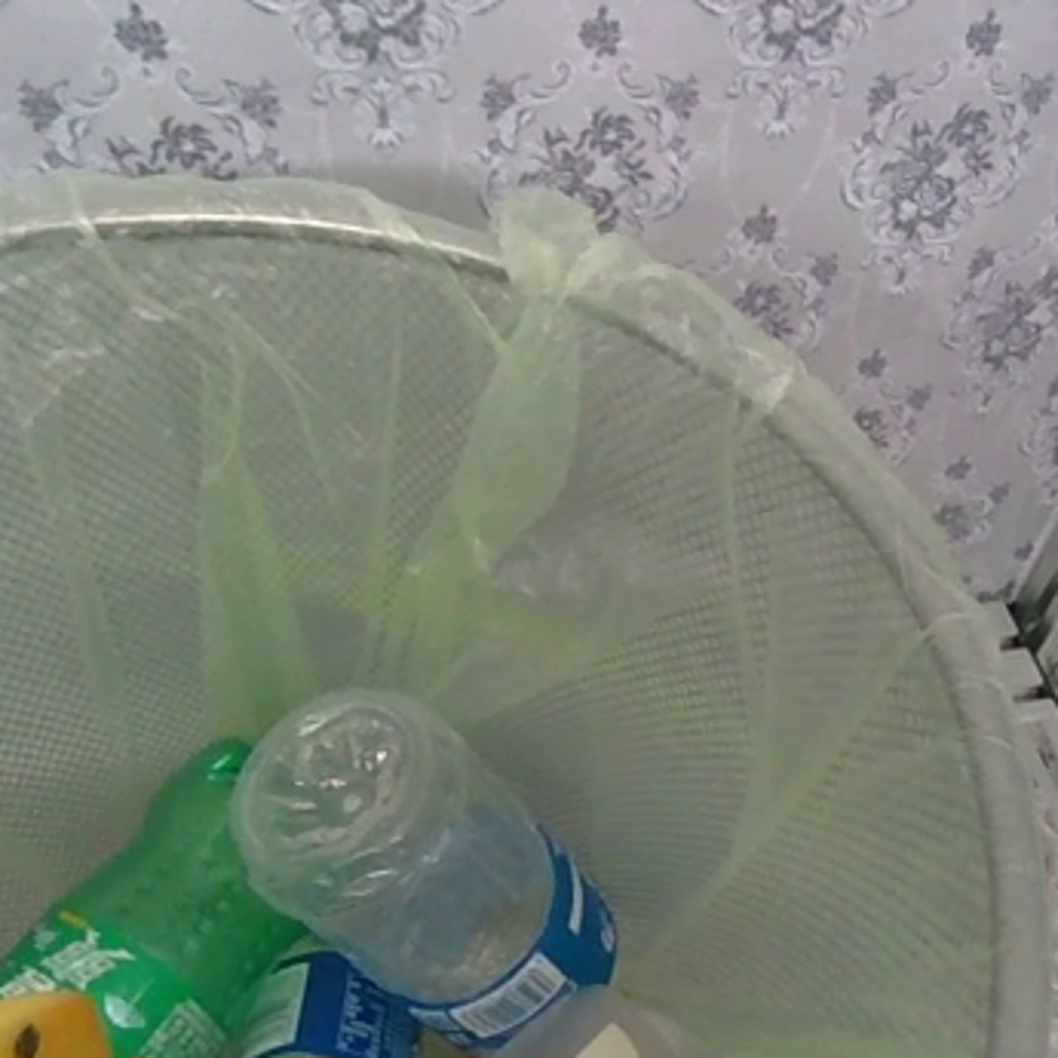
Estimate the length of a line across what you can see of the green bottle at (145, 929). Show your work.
Physical size ≈ 5.4 cm
Endpoints: (90, 877), (238, 1016)
Apparent size = √((238 - 90)² + (1016 - 877)²) = 203 px
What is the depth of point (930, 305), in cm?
43.6
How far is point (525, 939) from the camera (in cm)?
30.9
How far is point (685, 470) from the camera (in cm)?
24.1
